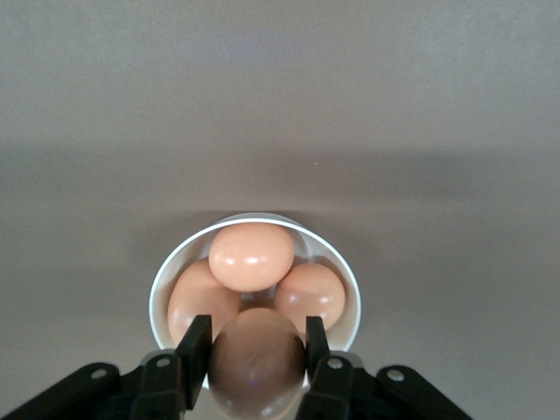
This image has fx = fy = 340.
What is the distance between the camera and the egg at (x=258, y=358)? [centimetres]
13.7
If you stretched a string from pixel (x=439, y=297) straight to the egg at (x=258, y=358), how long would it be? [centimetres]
16.6
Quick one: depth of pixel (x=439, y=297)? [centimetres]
24.6
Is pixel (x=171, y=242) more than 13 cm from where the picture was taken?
yep
